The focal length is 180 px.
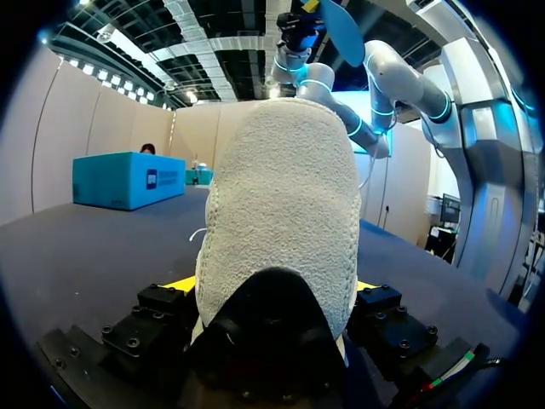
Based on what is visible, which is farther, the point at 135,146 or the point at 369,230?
the point at 135,146

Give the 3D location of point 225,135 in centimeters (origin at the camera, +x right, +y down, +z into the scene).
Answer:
(-62.3, -99.2, 226.3)

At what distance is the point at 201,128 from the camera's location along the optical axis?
228.2cm

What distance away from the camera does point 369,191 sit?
212.0 cm

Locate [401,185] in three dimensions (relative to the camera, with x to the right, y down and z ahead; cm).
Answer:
(184.7, -33.1, 204.9)

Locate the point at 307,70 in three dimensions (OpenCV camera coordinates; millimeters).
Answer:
(111, -418, 418)

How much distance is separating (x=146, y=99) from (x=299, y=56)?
6.108 metres

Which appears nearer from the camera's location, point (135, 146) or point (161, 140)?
point (135, 146)

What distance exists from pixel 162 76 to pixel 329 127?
634.6cm

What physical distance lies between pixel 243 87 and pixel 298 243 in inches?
249.06

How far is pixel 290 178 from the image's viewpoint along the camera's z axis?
0.234ft

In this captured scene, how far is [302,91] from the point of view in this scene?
45.0cm

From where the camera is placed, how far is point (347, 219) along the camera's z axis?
0.071 metres

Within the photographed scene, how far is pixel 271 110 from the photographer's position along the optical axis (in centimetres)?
7.6

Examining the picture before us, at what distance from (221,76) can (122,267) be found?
563.7 cm

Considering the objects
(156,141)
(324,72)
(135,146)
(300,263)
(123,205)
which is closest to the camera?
(300,263)

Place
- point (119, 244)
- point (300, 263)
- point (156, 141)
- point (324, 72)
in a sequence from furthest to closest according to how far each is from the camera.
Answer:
point (156, 141), point (324, 72), point (119, 244), point (300, 263)

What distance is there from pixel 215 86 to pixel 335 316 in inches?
239.54

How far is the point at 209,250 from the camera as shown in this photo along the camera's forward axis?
6.9 cm

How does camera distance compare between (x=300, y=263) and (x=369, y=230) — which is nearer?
(x=300, y=263)

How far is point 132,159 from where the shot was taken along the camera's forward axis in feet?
1.028

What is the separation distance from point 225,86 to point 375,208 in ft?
17.436

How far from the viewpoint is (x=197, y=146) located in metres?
2.327
